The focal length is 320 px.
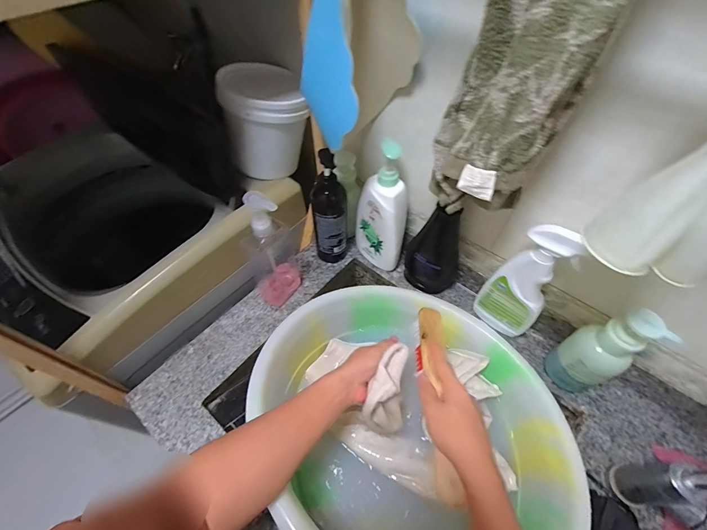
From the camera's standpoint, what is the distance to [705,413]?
0.490 metres

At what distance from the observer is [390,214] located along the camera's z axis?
56.4cm

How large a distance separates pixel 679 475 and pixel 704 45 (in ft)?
1.512

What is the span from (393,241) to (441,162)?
8.58 inches

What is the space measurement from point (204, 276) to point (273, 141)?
0.273m

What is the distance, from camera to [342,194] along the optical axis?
58.7 cm

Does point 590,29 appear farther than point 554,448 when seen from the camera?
No

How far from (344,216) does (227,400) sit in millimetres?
399

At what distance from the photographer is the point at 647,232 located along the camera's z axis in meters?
0.273

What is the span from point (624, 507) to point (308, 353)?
521 mm

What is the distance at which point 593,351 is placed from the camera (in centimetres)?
47.1

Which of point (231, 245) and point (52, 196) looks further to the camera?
point (52, 196)

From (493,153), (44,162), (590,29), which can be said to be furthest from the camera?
(44,162)

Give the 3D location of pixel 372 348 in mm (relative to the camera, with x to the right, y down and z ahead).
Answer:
(29, 123, 472)

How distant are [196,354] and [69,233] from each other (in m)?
0.541

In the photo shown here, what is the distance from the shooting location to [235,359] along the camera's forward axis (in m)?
0.573

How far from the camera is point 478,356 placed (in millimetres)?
597

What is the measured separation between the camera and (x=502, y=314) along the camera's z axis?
0.583 metres

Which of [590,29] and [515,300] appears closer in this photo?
[590,29]

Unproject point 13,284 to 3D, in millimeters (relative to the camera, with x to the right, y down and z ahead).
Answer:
(-551, 32, 520)

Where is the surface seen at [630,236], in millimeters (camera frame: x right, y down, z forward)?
(246, -25, 284)

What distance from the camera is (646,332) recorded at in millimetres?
407

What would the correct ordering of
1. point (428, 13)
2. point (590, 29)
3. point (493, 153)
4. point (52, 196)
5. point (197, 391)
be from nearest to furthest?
point (590, 29) → point (493, 153) → point (428, 13) → point (197, 391) → point (52, 196)
